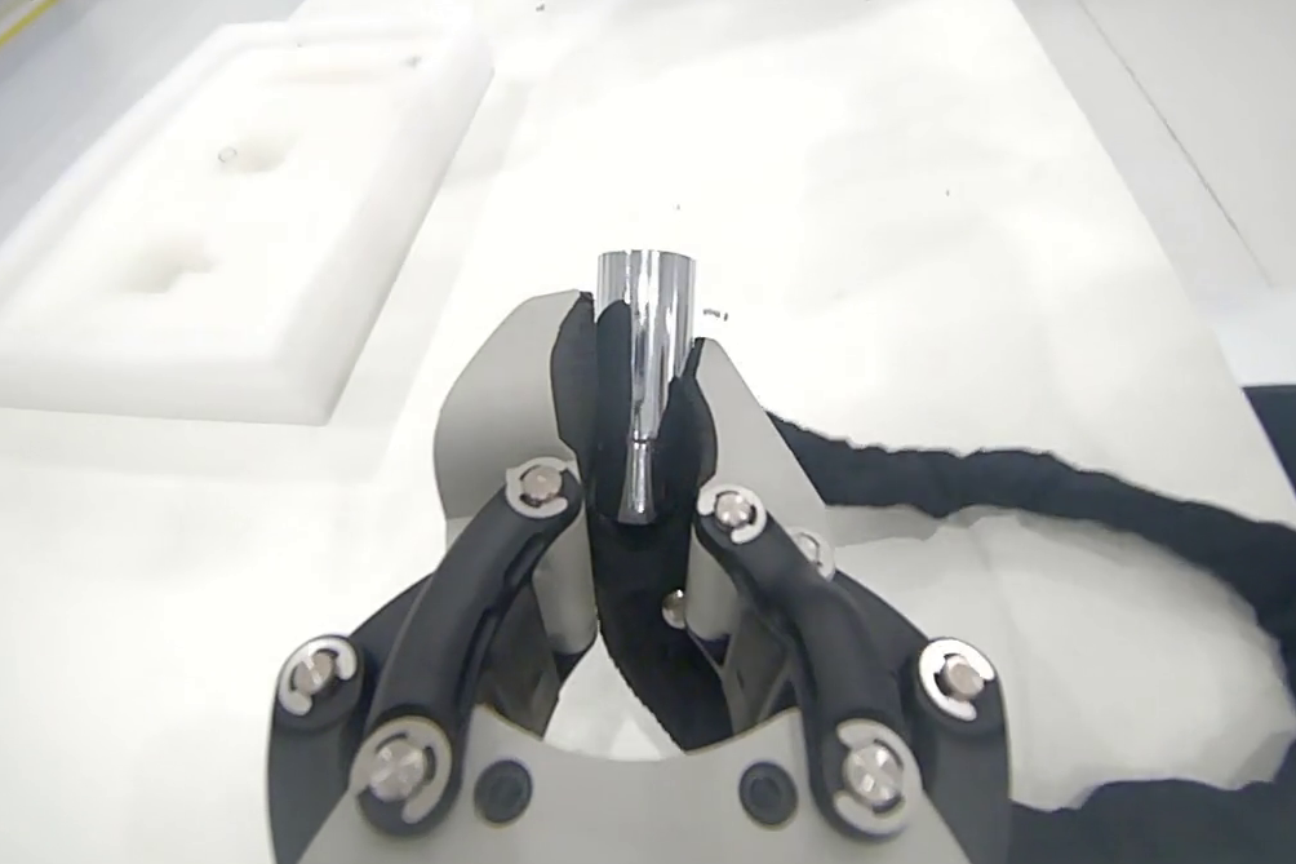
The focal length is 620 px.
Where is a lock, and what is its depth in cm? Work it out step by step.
Location: (643, 323)
Opposite edges: (646, 249), (646, 517)
Apparent size = 517 - 249 = 268 px
True size ~ 5.1 cm
Distance from the camera = focal length * true size / apparent size = 620 * 5.1 / 268 = 11.8 cm
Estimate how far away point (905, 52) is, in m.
0.41
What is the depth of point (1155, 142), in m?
1.27
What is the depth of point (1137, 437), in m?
0.22
